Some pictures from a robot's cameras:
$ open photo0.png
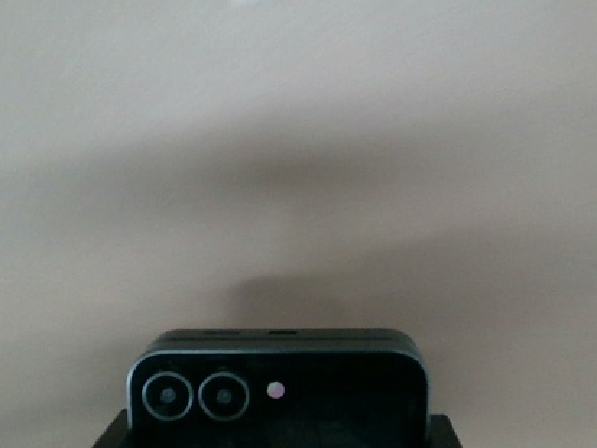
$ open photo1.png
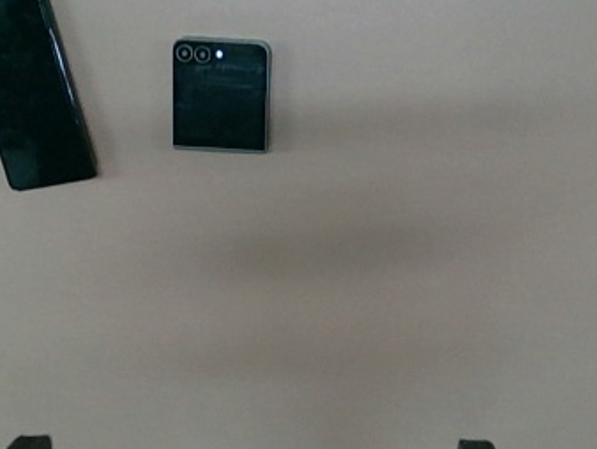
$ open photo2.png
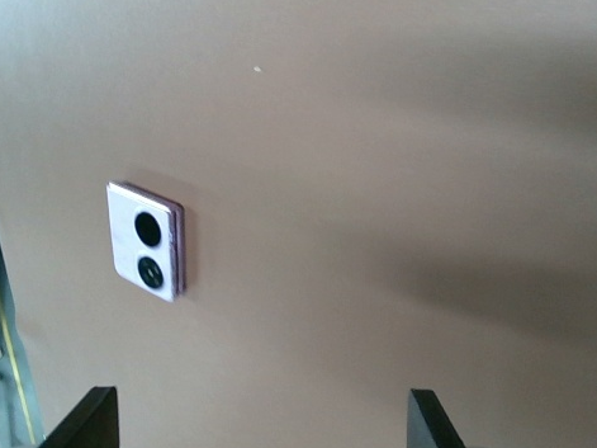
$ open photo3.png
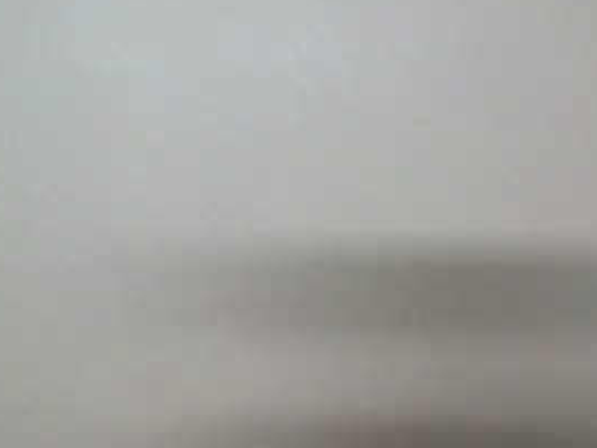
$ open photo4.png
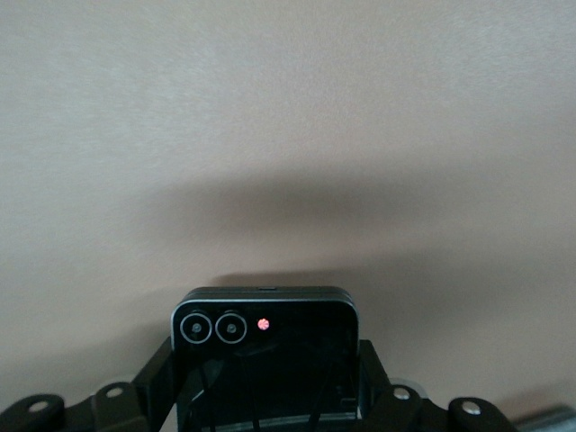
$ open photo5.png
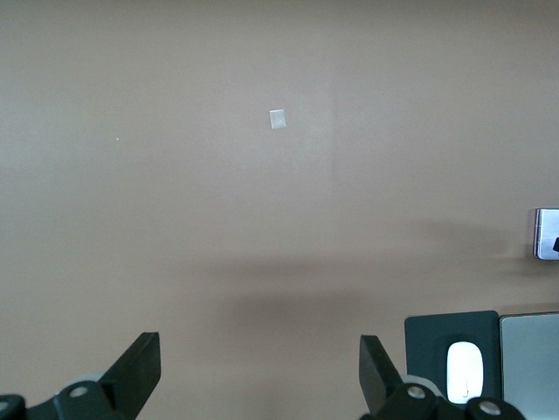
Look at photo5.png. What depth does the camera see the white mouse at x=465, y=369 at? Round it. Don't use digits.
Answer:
twenty-three inches
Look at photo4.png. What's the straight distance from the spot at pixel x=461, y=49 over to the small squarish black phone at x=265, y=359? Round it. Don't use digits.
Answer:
six inches
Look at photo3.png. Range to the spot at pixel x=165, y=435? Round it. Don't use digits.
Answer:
thirteen inches
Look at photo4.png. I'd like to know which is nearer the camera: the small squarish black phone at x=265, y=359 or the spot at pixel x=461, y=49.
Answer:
the small squarish black phone at x=265, y=359
